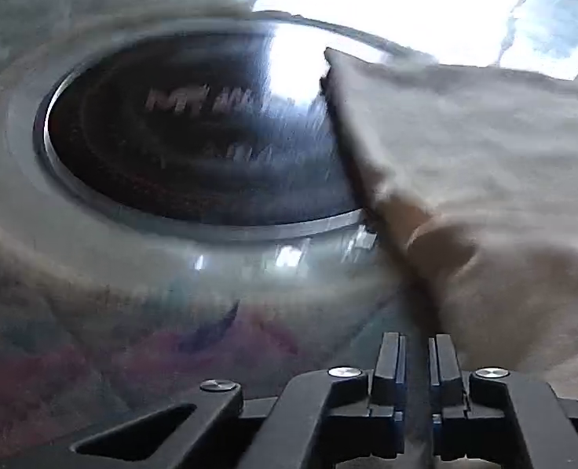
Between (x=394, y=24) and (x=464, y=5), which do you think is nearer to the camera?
(x=394, y=24)

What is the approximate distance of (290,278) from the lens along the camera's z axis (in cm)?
22.8

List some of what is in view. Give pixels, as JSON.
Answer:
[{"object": "dark round glass cooktop", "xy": [194, 141]}]

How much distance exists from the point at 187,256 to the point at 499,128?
0.201 meters

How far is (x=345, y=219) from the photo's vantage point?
0.853 feet

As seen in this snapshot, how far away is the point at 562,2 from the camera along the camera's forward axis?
0.591 meters

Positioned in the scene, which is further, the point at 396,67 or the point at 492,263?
the point at 396,67

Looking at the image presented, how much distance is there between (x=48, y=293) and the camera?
0.209 meters

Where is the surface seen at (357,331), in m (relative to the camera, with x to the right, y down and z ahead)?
(0.024, 0.035, 0.209)

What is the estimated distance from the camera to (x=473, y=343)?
18.8cm

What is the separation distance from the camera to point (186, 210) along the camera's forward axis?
25.8 cm

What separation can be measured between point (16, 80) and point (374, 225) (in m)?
0.247

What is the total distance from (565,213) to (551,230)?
0.072 feet

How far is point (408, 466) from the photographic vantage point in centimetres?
16.5

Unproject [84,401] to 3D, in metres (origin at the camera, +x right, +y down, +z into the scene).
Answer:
(-0.068, 0.053, 0.176)

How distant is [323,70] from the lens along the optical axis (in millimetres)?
375
